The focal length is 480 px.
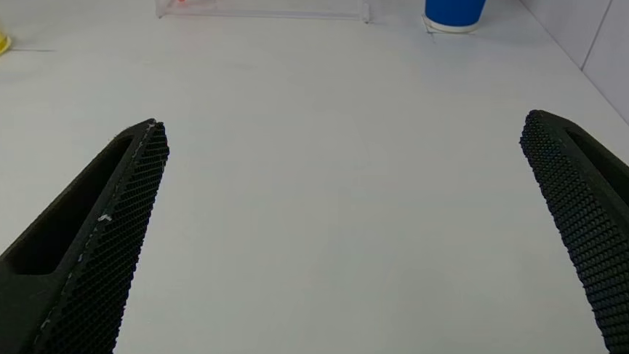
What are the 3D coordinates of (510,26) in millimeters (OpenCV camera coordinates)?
(218, -167, 520)

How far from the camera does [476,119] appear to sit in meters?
0.38

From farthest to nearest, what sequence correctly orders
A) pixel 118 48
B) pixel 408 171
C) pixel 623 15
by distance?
pixel 118 48, pixel 623 15, pixel 408 171

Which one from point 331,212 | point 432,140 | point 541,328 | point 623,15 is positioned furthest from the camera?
point 623,15

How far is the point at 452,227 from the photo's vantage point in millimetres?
292

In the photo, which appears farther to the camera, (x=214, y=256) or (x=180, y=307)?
(x=214, y=256)

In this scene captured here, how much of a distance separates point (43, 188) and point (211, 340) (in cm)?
16.5

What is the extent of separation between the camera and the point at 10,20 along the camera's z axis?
50.0 centimetres

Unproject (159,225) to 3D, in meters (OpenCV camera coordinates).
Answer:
(-0.094, 0.029, 0.287)

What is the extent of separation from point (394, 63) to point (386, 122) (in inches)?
3.94

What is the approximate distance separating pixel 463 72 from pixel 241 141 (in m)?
0.22

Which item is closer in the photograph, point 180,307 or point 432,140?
point 180,307

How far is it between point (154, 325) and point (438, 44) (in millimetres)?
381

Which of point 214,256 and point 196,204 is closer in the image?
point 214,256

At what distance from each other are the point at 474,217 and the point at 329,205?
91 millimetres

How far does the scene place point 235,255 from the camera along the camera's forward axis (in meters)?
0.27

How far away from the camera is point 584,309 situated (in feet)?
0.83

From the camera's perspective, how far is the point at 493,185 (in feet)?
1.06

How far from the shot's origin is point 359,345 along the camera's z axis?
0.765ft

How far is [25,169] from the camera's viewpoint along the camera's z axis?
12.63 inches

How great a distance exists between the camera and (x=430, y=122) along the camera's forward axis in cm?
37.6

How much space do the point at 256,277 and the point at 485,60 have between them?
12.75 inches

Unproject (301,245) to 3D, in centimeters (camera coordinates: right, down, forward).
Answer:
(-0.8, 4.0, 27.9)
